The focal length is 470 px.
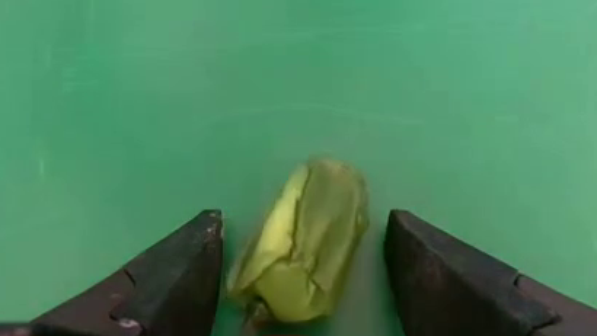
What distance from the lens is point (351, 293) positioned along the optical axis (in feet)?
0.36

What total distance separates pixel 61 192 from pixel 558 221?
0.404 ft

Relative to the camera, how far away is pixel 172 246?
82mm

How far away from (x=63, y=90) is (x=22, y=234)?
0.04 m

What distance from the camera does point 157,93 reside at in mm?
130

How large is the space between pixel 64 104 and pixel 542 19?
0.14 m

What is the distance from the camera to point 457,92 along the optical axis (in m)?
0.13

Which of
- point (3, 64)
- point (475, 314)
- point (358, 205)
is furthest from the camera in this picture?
point (3, 64)

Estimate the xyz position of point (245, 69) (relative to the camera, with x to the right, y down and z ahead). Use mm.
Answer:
(-16, -29, 135)

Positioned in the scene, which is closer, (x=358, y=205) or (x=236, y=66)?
(x=358, y=205)

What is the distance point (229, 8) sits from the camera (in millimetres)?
144

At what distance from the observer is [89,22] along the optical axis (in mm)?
141

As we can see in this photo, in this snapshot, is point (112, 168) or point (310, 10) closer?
point (112, 168)

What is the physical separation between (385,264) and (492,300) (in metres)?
0.05

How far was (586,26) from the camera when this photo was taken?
0.474ft

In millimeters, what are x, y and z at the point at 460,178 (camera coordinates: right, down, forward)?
(41, 2, 122)

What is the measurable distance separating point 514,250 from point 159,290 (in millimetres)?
85

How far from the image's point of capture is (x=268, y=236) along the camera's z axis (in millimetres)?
103

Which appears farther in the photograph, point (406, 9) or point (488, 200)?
point (406, 9)

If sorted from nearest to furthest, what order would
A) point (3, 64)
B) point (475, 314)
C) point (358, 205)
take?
1. point (475, 314)
2. point (358, 205)
3. point (3, 64)

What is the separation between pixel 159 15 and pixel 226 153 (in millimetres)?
54

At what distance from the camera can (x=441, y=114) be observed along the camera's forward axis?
0.13m

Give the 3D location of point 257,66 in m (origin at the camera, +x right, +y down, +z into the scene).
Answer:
(-0.012, -0.030, 0.135)
